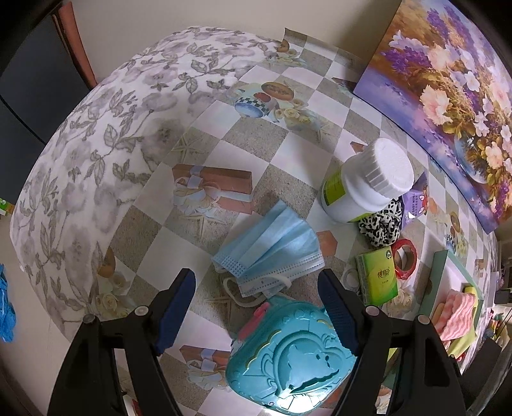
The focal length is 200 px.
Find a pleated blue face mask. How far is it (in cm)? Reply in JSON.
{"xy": [280, 249], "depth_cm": 17.5}
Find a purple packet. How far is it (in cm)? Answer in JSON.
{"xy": [415, 200], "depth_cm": 20.0}
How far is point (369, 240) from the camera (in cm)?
21.4
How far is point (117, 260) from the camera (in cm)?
17.8
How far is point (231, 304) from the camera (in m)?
0.18
